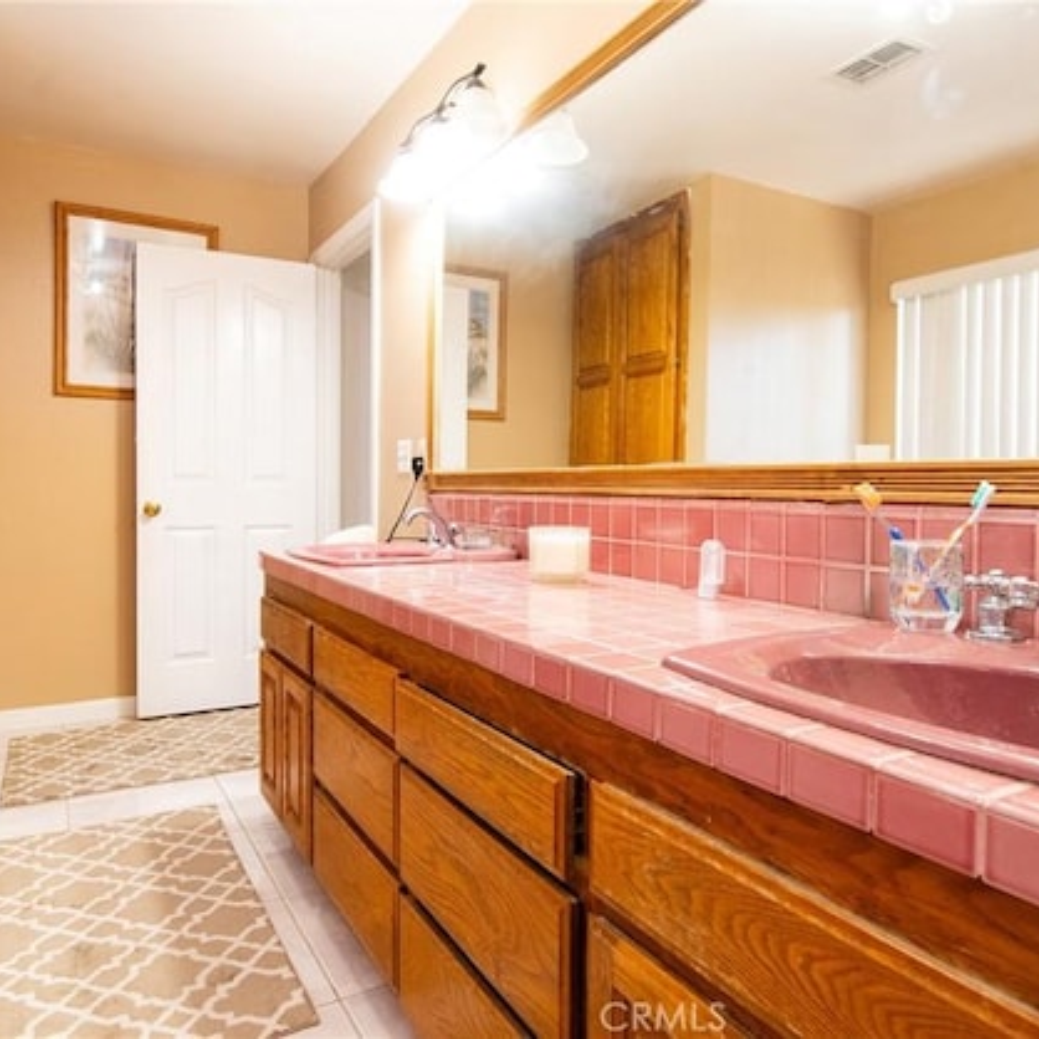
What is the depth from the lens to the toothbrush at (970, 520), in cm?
93.8
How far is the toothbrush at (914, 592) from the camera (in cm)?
108.6
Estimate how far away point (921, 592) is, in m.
0.960
